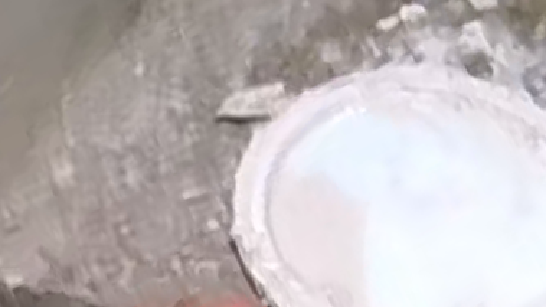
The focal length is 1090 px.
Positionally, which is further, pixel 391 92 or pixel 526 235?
pixel 391 92

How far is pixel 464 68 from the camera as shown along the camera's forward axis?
583 millimetres

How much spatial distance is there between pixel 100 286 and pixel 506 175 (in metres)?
0.198

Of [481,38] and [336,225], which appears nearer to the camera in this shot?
[336,225]

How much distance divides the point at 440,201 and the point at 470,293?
53 millimetres

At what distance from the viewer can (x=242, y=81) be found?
584 mm

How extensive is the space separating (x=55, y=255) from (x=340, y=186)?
0.135 meters

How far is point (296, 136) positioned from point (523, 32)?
15.7cm

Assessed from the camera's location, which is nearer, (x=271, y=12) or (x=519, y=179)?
(x=519, y=179)

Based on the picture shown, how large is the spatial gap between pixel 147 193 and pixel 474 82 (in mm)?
181

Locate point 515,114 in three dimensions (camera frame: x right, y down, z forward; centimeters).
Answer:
(12.4, -2.0, 55.1)

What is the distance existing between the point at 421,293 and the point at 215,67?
0.180 m

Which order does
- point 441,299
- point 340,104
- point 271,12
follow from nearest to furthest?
point 441,299 → point 340,104 → point 271,12

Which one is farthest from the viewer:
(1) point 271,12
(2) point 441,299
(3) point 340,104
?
(1) point 271,12

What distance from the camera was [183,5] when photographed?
24.30 inches

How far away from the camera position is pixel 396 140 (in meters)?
0.541

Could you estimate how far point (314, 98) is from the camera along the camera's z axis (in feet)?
1.832

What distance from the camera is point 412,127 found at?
547mm

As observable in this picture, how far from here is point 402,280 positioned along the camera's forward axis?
48.8 cm

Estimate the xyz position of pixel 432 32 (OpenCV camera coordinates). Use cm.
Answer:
(9.0, -6.8, 60.7)

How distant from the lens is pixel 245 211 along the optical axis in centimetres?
51.1

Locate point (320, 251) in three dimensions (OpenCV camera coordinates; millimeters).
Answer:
(22, 44, 496)

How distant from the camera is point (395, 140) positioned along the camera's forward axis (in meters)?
0.541
